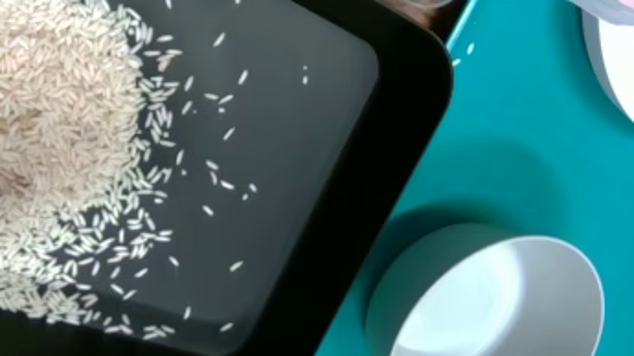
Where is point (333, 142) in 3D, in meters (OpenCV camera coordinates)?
(0.007, -0.016, 0.276)

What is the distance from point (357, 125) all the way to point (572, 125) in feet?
0.413

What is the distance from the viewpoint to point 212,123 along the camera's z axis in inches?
9.86

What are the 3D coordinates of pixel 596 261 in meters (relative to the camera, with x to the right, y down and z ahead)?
(0.164, 0.050, 0.369)

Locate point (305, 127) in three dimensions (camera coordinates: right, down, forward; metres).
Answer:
(-0.006, -0.022, 0.268)

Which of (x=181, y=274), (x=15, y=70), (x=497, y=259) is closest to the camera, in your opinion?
(x=15, y=70)

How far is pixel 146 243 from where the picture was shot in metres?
0.256

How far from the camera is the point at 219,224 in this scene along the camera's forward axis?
267mm

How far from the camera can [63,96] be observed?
222 millimetres

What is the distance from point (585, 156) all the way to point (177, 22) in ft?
0.759

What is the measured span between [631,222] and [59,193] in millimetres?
319

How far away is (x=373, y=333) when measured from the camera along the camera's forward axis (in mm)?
296

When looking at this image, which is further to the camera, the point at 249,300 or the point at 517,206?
the point at 517,206

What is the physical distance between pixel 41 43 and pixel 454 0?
0.574ft

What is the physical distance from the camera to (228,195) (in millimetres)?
264

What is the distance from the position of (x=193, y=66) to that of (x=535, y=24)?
0.548ft

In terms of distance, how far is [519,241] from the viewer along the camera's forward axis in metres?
0.275

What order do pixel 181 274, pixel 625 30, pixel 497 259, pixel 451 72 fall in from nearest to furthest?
pixel 451 72, pixel 181 274, pixel 625 30, pixel 497 259

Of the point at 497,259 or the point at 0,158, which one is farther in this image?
the point at 497,259

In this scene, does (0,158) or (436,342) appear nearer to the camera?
(0,158)

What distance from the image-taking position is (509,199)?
0.328 m

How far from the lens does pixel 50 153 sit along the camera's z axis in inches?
8.92

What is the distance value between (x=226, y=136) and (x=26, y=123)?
3.18 inches
